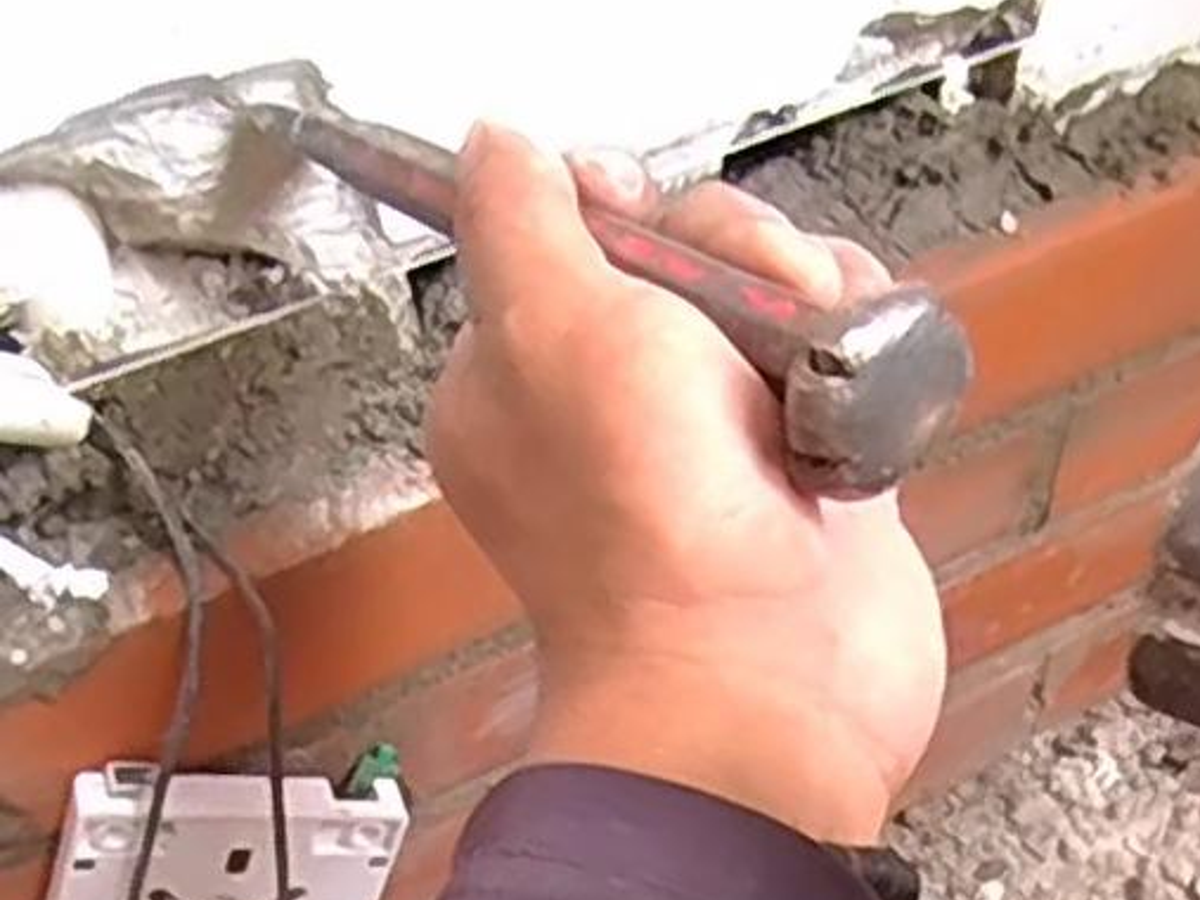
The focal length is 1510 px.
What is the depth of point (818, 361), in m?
0.248
